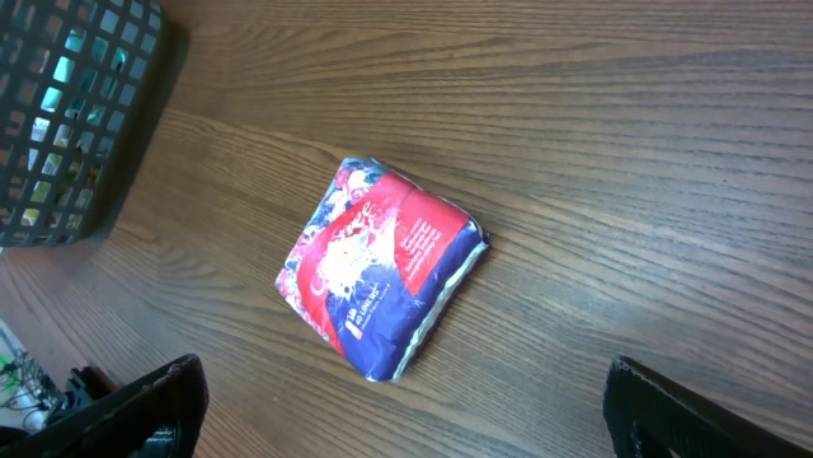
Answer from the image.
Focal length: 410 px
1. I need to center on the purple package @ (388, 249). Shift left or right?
Should be left.
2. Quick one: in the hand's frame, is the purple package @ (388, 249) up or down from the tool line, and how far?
Move 2.4 in down.
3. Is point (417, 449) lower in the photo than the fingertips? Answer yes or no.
Yes.
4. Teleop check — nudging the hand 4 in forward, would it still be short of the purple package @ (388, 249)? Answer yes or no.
yes
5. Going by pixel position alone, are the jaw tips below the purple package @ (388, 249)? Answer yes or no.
Yes.
